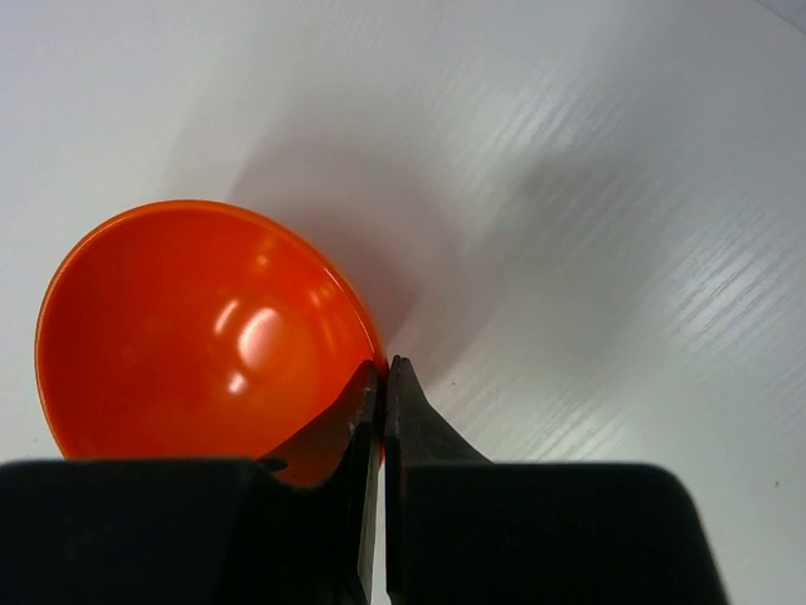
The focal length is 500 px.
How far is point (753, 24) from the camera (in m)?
0.146
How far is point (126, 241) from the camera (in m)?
0.152
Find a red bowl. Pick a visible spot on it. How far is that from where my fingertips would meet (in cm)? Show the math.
Where the fingertips would meet: pixel (388, 370), depth ≈ 14.9 cm
Red bowl: pixel (188, 340), depth ≈ 18.3 cm
Ahead = object depth − fingertip depth = 18.3 − 14.9 = 3.4 cm
Right of the fingertips ≈ -7.5 cm
Down from the fingertips ≈ -0.6 cm
Distance = √(ahead² + right² + down²) = √(3.4² + (-7.5)² + (-0.6)²) = 8.3 cm
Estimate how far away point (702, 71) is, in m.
0.151
